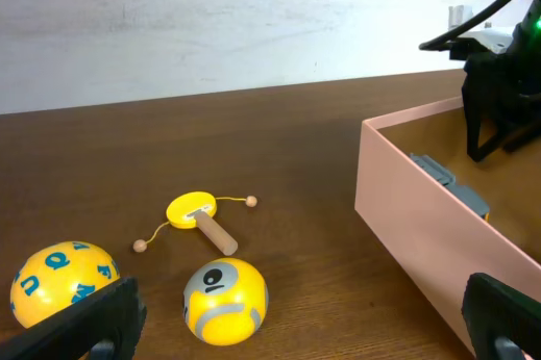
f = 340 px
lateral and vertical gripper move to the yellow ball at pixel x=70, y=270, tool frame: left by 15.7 cm / down by 8.4 cm
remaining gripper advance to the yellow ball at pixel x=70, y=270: 10.1 cm
